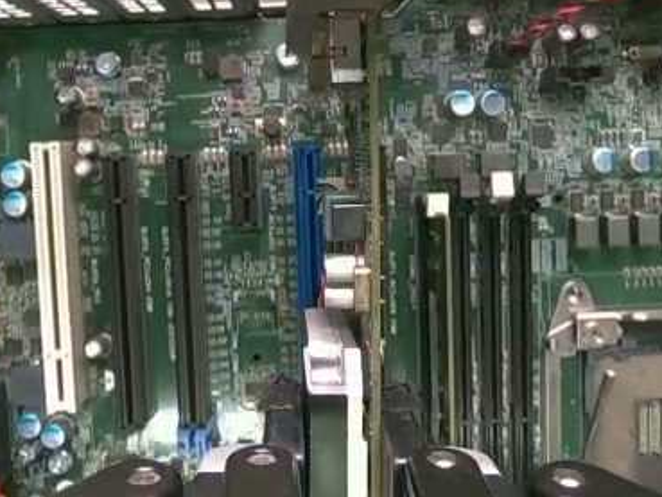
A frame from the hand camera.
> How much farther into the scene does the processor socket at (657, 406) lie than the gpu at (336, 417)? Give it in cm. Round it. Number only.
11
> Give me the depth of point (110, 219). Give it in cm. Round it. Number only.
23
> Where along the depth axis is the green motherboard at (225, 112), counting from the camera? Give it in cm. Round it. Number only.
23
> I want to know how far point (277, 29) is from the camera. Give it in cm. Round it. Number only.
22
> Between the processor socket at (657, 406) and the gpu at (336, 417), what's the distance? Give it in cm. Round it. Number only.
16
